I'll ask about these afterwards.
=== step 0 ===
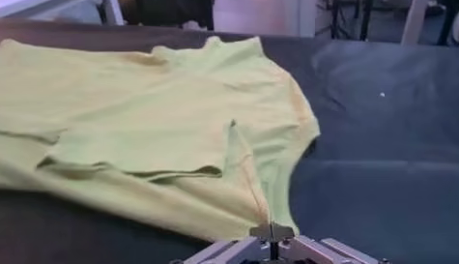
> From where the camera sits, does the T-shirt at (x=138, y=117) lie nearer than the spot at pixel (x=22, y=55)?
Yep
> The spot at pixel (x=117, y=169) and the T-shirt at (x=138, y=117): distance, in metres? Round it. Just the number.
0.11
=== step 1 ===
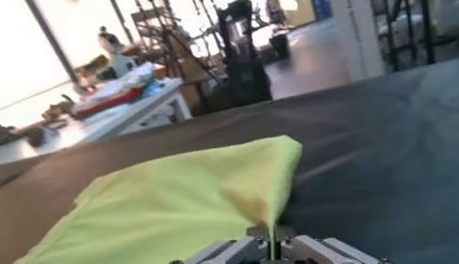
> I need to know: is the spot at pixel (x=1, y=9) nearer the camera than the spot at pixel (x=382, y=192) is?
Nope
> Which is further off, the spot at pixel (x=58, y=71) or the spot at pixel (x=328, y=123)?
spot at pixel (x=58, y=71)
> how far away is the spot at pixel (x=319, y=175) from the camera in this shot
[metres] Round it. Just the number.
0.29
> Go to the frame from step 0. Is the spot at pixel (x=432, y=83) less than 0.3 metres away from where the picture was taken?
Nope
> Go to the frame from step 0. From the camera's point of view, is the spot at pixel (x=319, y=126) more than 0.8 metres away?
Nope
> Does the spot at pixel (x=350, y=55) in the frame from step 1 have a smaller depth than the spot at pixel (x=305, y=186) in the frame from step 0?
Nope
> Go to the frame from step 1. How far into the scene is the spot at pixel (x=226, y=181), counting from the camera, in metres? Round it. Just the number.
0.28
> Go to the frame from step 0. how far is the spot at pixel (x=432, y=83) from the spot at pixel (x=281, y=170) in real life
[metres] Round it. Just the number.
0.27
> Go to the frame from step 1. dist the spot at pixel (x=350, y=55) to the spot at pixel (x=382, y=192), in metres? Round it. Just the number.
0.90
